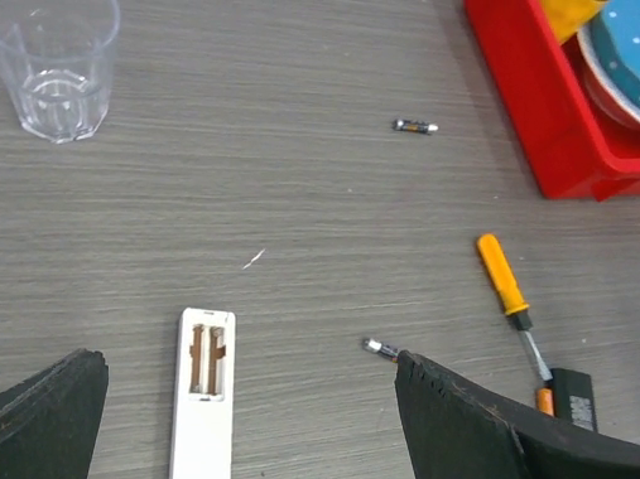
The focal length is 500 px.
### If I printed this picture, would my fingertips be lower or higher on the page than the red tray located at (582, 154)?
Lower.

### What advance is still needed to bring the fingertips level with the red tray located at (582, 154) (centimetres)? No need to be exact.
30 centimetres.

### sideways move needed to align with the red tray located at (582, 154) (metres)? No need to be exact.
0.29 metres to the right.

